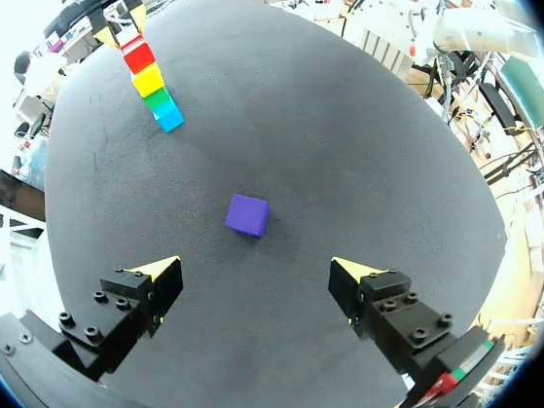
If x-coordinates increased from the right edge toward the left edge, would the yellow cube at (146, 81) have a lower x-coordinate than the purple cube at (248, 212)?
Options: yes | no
no
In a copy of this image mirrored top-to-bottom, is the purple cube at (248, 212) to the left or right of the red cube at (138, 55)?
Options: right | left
right
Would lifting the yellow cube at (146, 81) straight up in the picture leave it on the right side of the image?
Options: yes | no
no
